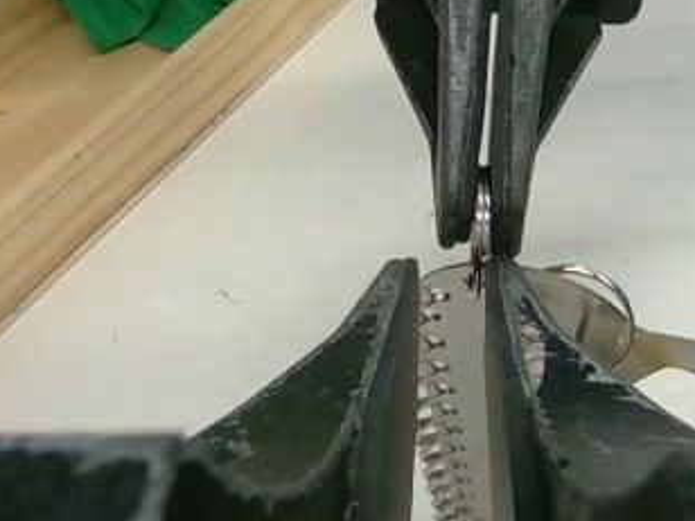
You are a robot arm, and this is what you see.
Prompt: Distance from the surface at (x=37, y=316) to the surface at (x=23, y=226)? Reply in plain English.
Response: Between the surface at (x=23, y=226) and the surface at (x=37, y=316), the distance is 48 millimetres.

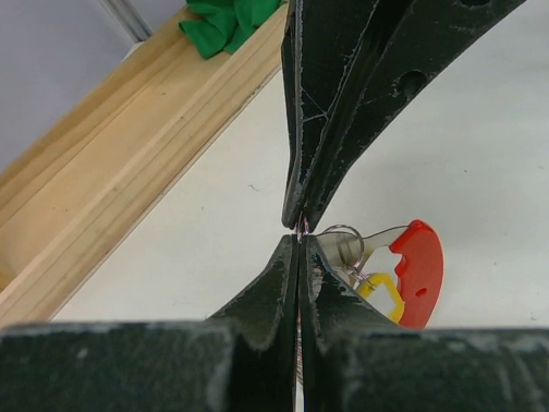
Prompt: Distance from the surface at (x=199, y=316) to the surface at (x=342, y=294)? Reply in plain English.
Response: Between the surface at (x=342, y=294) and the surface at (x=199, y=316), the distance is 292 millimetres.

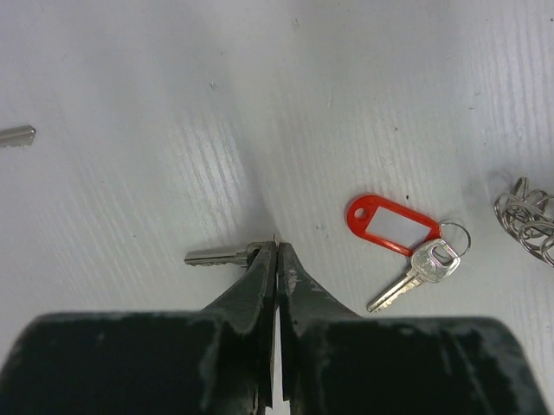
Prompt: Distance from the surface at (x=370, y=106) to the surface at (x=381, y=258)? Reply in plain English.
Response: Between the surface at (x=381, y=258) and the surface at (x=370, y=106), the distance is 74 millimetres.

